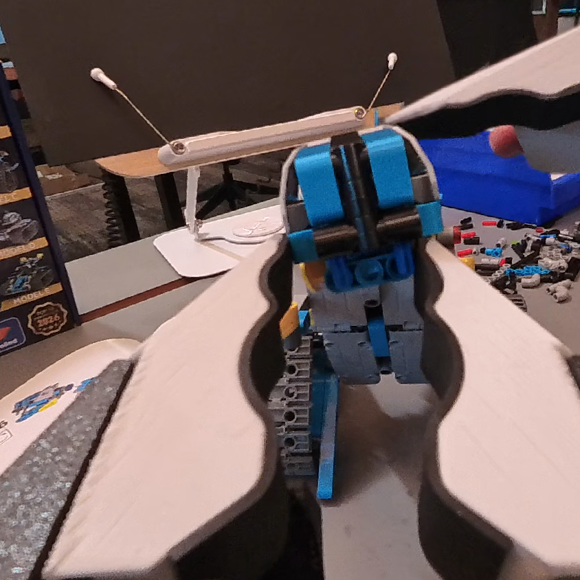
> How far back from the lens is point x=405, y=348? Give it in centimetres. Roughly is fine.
21 cm from the camera.
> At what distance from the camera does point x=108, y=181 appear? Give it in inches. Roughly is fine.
81 in.
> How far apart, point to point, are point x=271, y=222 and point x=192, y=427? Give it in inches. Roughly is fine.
approx 24 in
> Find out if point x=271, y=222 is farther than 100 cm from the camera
Nope
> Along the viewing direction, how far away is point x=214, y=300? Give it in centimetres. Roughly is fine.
Around 11 cm.
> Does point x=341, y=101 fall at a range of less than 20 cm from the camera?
Nope
